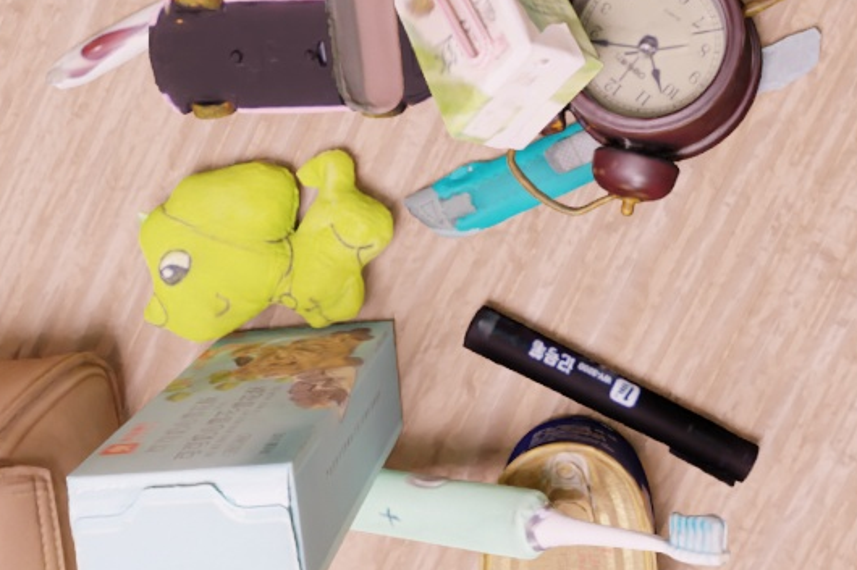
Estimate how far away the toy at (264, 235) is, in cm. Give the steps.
Edges: (138, 238), (392, 238)
True size ~ 10.5 cm
Size in pixels = 392 - 138 = 254 px
Focal length ~ 1480 px
Depth = focal length * true size / size in pixels = 1480 * 10.5 / 254 = 61.2 cm
